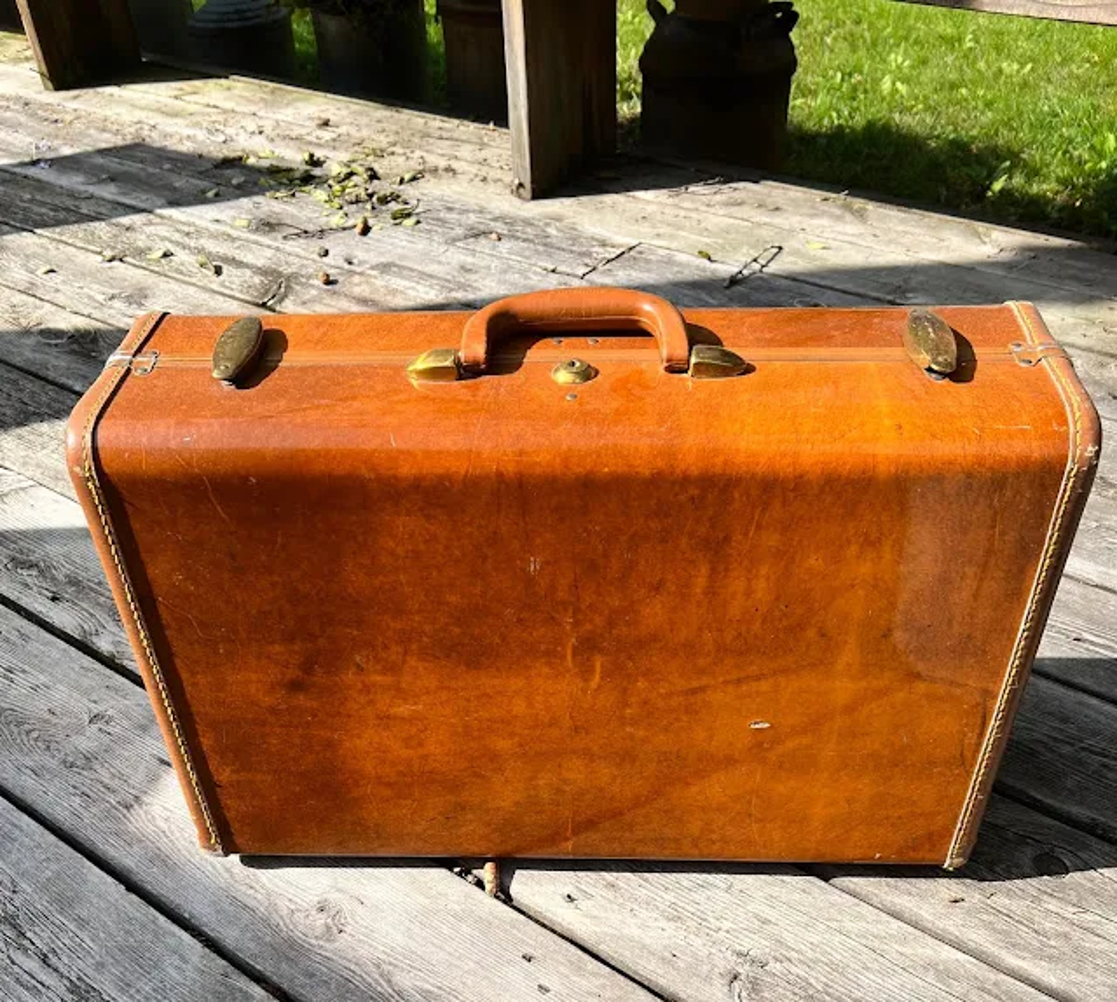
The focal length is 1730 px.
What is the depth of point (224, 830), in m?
1.168
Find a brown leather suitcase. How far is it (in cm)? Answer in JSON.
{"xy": [585, 569], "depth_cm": 102.5}
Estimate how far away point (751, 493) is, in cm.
99.2
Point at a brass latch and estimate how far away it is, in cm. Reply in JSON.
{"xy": [238, 350], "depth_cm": 105.4}
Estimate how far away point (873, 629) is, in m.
1.033
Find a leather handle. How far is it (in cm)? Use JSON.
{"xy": [576, 320], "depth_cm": 107.4}
